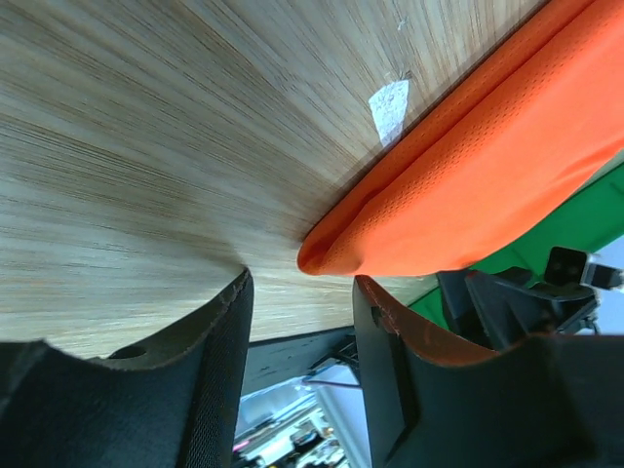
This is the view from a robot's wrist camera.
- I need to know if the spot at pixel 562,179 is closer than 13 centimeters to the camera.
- no
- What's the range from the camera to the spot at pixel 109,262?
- 9.7 centimeters
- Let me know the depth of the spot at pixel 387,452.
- 8.6 centimeters
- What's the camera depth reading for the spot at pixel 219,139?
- 8.2 centimeters
